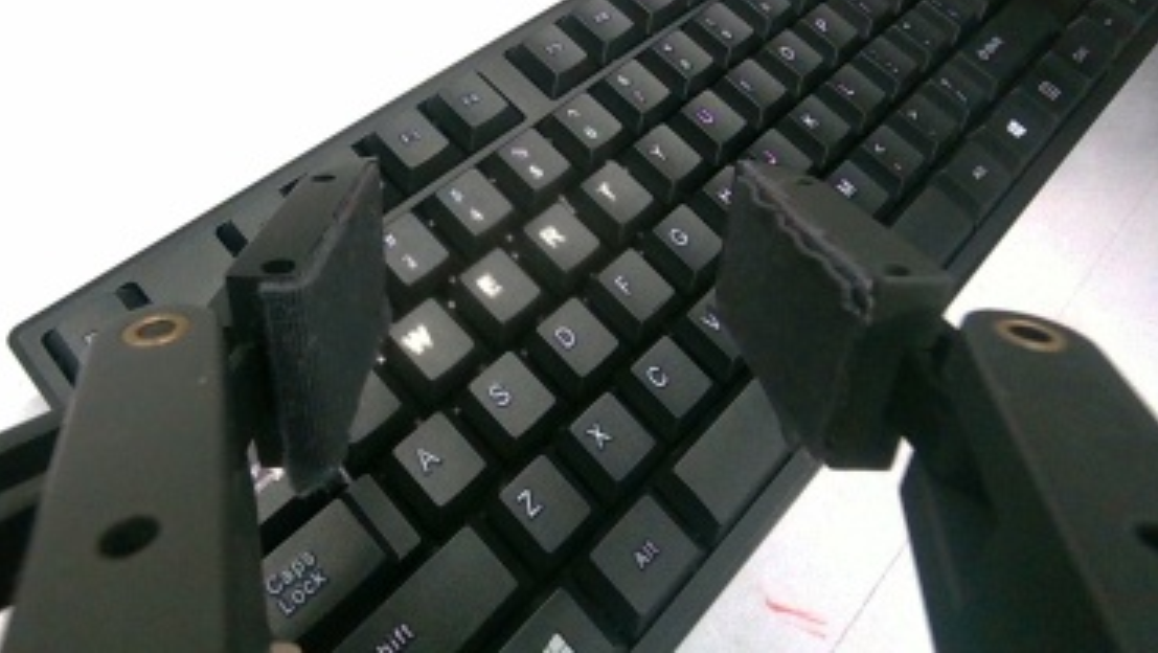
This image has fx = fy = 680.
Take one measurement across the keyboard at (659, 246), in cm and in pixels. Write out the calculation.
True size ≈ 13.1 cm
Endpoints: (526, 24), (802, 484)
Size in the image = √((802 - 526)² + (484 - 24)²) = 536 px
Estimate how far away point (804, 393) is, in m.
0.087
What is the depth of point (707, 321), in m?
0.149
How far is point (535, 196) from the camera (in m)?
0.156
